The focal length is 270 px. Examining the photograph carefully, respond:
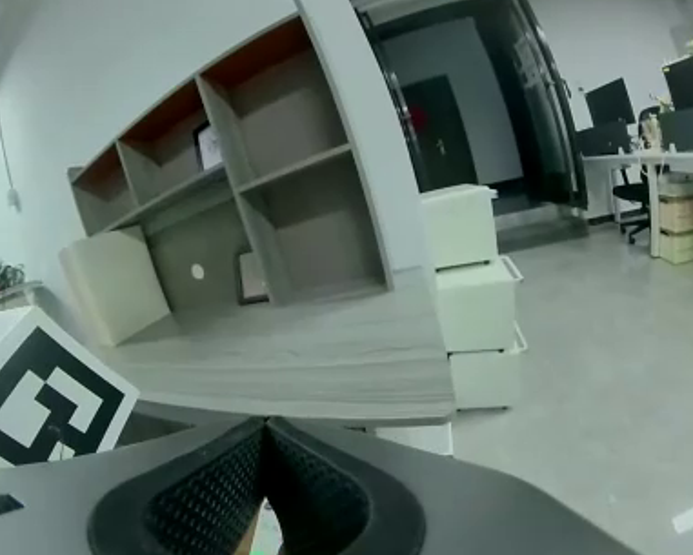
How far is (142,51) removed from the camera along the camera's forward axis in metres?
0.517

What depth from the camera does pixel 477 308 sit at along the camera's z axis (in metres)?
0.892

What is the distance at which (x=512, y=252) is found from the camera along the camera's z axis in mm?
2560

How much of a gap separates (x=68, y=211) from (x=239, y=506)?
1335 mm

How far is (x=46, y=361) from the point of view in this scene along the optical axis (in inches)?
2.32

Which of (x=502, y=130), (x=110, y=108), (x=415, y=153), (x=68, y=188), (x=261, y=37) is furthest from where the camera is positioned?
(x=502, y=130)

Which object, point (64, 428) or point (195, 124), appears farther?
point (195, 124)

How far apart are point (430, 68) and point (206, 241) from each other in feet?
15.455

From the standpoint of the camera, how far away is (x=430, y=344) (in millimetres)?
326

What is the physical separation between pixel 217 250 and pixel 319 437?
2.358 ft

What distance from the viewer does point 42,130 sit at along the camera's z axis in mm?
633

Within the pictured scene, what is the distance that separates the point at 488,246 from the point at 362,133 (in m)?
0.650

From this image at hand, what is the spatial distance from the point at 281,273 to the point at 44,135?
126.7cm

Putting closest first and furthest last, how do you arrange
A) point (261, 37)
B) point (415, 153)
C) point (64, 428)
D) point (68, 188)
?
point (64, 428), point (261, 37), point (68, 188), point (415, 153)

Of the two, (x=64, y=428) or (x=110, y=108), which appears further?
(x=110, y=108)

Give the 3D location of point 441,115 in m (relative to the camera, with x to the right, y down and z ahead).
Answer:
(1.585, -2.503, 4.046)

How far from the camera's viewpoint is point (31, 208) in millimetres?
784

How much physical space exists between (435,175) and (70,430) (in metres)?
4.887

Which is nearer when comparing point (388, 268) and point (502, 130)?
point (388, 268)

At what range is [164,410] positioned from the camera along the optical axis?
293mm

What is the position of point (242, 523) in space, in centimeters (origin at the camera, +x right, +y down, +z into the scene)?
(-3.2, 9.2, 7.6)

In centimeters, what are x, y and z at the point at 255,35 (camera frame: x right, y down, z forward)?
(-14.4, -46.6, 40.2)

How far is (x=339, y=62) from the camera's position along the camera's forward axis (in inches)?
20.10
